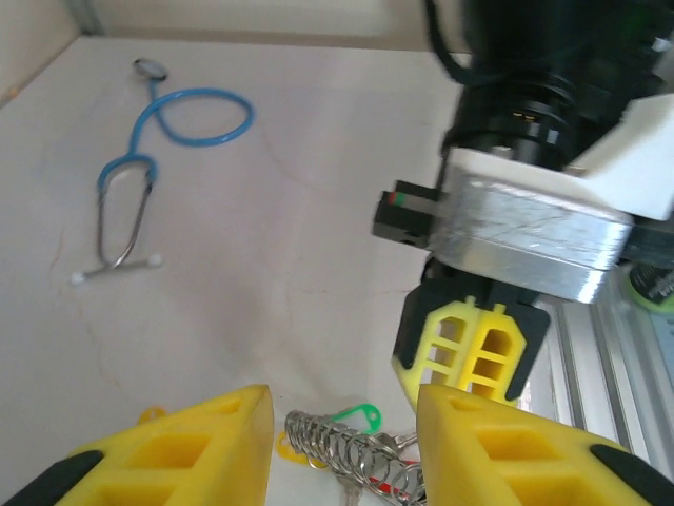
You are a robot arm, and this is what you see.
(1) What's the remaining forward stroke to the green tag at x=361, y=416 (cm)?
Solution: 16.0
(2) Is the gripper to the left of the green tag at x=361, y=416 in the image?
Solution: yes
